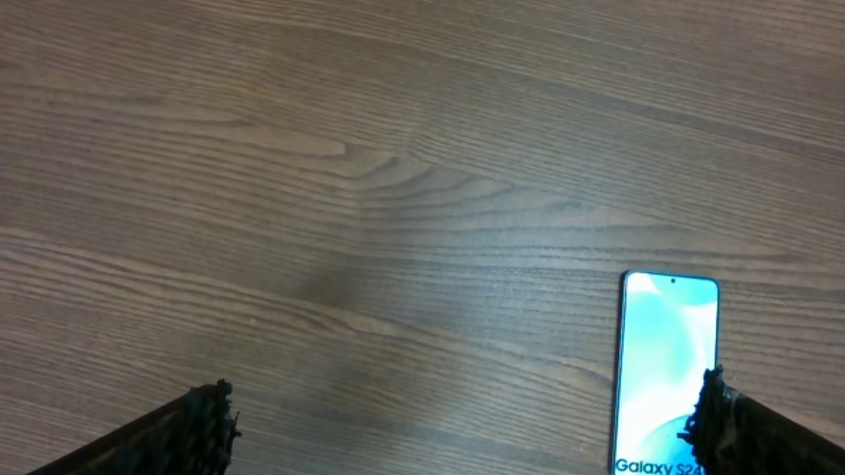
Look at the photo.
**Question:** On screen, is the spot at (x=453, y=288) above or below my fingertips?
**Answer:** above

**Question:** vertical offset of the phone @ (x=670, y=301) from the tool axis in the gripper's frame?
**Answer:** down 4in

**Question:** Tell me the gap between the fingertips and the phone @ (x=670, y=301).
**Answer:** ~12in

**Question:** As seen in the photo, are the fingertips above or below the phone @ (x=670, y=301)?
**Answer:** below

